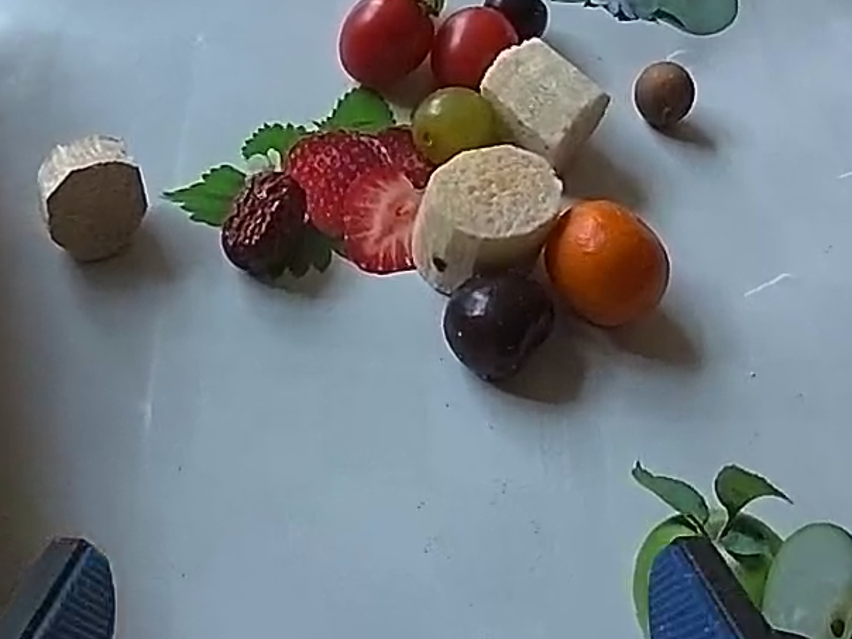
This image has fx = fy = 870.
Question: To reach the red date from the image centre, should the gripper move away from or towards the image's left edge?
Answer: Towards.

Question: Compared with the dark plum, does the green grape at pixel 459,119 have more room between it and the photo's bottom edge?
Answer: Yes.

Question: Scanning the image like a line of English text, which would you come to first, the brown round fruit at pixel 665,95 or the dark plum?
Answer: The dark plum.

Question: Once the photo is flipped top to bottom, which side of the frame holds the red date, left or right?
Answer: Left.

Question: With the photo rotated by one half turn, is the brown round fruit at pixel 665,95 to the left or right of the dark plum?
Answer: Left.

